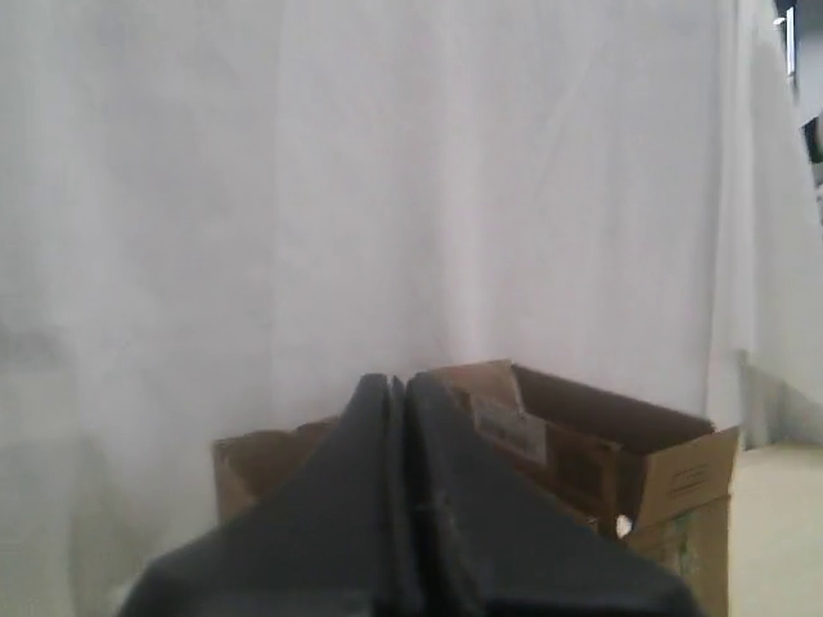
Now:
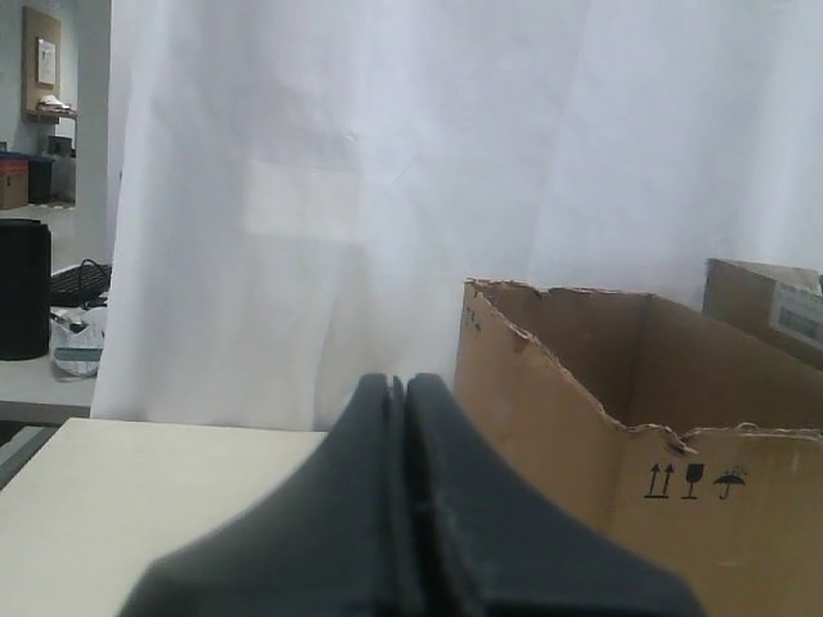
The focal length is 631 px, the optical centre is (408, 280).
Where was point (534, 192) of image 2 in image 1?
[262, 342]
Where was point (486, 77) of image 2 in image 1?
[193, 248]
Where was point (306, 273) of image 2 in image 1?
[26, 479]
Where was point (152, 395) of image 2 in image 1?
out of view
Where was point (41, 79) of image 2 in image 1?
out of view
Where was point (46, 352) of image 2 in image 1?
out of view
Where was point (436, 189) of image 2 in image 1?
[161, 360]
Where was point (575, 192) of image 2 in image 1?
[300, 334]
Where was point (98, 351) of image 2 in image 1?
out of view
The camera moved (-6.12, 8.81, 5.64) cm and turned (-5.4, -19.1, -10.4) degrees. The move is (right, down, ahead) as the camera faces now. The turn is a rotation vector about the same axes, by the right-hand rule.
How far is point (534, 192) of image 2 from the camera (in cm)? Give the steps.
In image 1: (262, 342)
Lens distortion: small
Without the rotation = (262, 342) rotated by (5.4, 19.1, 10.4) degrees = (471, 274)
Parallax in y = 274 - 192 = 82 px
Pixels from centre = 274 - 280 = -6 px
Depth = (focal length * move down - pixels from centre * move ahead) / parallax = (631 * 8.81 - (-6) * 5.64) / 82 = (5559.11 - (-33.84)) / 82 = 5592.95 / 82 = 68.2 cm
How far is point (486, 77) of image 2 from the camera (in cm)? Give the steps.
In image 1: (193, 248)
Lens distortion: small
Without the rotation = (193, 248) rotated by (5.4, 19.1, 10.4) degrees = (423, 173)
Parallax in y = 173 - 77 = 96 px
Pixels from centre = 173 - 280 = -107 px
Depth = (focal length * move down - pixels from centre * move ahead) / parallax = (631 * 8.81 - (-107) * 5.64) / 96 = (5559.11 - (-603.48)) / 96 = 6162.59 / 96 = 64.2 cm
